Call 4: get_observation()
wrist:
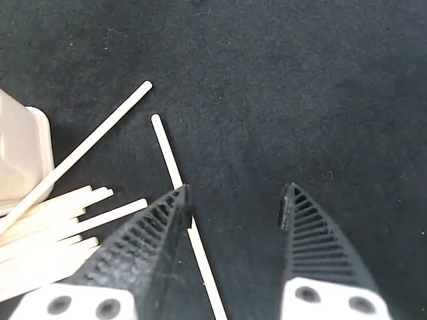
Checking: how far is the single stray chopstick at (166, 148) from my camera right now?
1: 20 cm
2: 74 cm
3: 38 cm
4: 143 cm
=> 1
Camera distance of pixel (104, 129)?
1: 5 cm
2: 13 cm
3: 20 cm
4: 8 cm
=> 3
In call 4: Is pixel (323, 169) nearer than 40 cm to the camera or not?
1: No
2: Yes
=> 2
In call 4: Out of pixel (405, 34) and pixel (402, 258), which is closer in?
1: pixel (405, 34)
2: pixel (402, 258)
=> 2
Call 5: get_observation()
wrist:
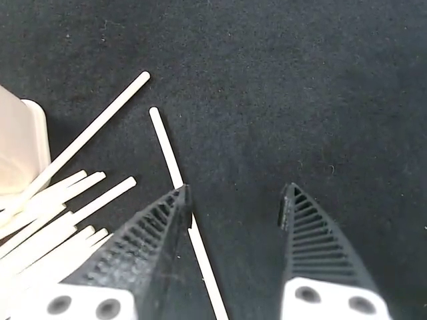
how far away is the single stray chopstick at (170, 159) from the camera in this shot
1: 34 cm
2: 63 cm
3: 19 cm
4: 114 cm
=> 3
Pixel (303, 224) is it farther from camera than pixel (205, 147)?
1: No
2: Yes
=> 1
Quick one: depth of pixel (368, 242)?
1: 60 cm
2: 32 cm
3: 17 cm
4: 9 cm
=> 3
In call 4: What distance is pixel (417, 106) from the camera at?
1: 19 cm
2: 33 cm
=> 1
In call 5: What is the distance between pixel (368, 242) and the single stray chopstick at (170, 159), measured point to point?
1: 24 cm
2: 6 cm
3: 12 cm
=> 3
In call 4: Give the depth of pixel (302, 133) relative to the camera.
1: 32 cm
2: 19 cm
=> 2
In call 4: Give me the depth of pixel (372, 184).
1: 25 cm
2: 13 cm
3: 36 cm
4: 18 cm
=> 4
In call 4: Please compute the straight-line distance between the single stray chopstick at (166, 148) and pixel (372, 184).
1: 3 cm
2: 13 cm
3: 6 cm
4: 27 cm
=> 2
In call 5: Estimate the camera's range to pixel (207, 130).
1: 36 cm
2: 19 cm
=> 2
